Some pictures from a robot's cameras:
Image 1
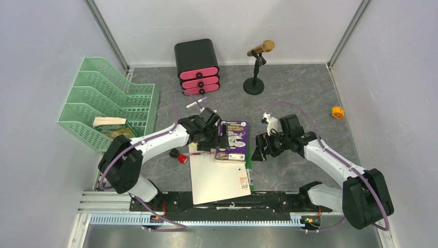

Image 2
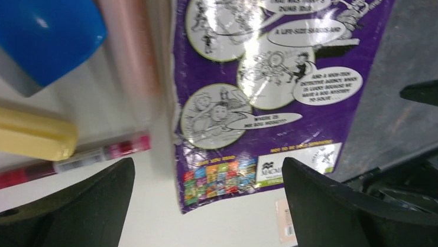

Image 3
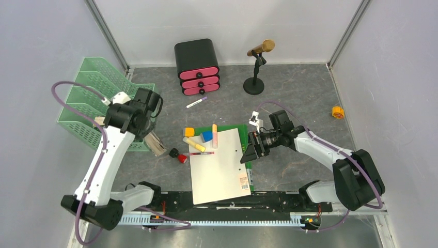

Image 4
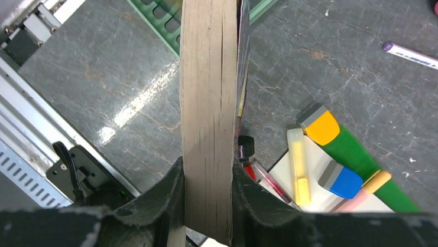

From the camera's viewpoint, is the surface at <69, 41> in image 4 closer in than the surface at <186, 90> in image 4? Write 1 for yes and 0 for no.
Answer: 0
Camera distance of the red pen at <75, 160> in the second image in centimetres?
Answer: The distance from the camera to the red pen at <75, 160> in the second image is 15.4 centimeters.
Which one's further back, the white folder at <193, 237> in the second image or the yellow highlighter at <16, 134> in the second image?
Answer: When the white folder at <193, 237> in the second image and the yellow highlighter at <16, 134> in the second image are compared by camera distance, the farther is the white folder.
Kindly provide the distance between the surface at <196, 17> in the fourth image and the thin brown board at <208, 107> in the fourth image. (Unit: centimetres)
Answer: The surface at <196, 17> in the fourth image and the thin brown board at <208, 107> in the fourth image sit about 3.8 centimeters from each other.
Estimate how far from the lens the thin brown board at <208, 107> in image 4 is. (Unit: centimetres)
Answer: The thin brown board at <208, 107> in image 4 sits 10.9 centimeters from the camera.
